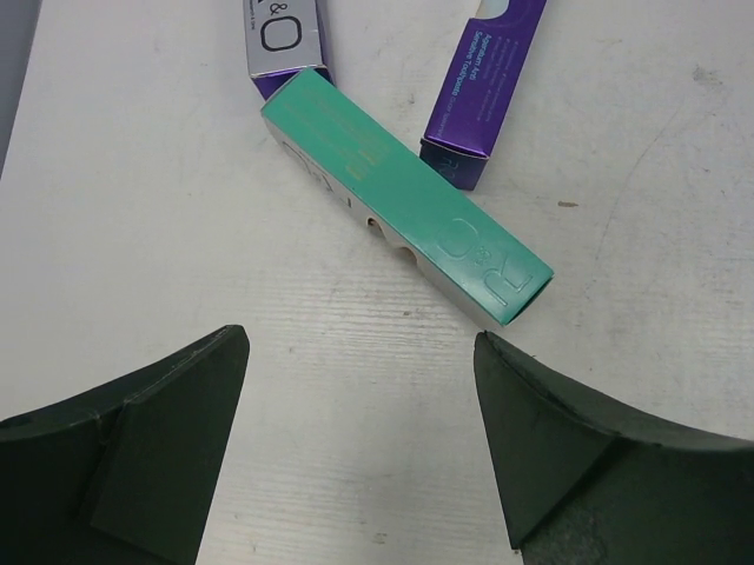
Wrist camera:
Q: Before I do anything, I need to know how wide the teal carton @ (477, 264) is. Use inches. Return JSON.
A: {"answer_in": 1.7}
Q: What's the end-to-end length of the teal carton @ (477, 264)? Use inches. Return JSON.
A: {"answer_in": 7.2}
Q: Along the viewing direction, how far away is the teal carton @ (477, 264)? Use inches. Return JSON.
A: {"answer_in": 9.4}
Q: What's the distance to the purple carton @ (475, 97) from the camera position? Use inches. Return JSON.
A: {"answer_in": 10.1}
